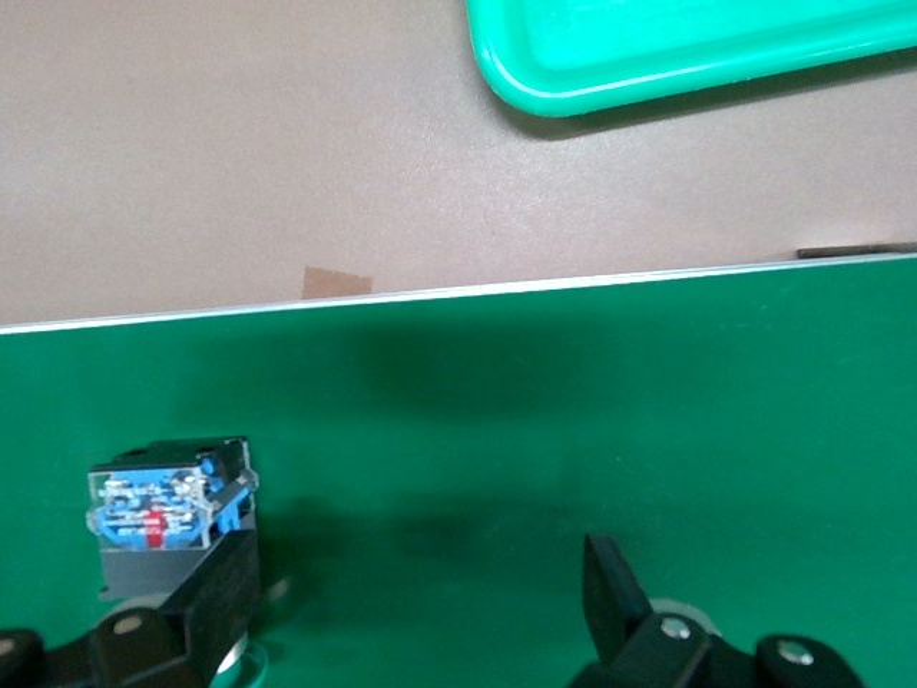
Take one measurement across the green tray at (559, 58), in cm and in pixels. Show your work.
Real span ≈ 12.9 cm
Edge pixels: (477, 58), (854, 58)
Span in pixels = 854 - 477 = 377 px
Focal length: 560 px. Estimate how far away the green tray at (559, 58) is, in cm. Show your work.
Distance = focal length × real span / span in pixels = 560 × 12.9 / 377 = 19.2 cm
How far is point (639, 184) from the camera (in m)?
0.218
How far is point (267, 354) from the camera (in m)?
0.169
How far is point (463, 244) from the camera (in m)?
0.227
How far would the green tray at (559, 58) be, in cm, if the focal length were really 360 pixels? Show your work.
Distance = focal length × real span / span in pixels = 360 × 12.9 / 377 = 12.3 cm
